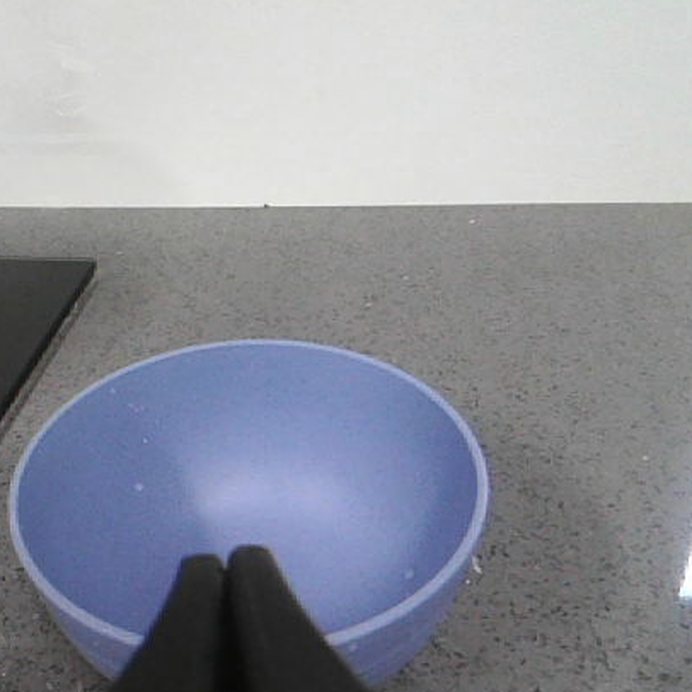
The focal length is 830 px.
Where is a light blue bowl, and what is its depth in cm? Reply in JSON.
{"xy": [304, 450], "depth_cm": 33.5}
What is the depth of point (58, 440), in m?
0.291
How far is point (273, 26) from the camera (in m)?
0.560
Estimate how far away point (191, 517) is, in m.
0.333
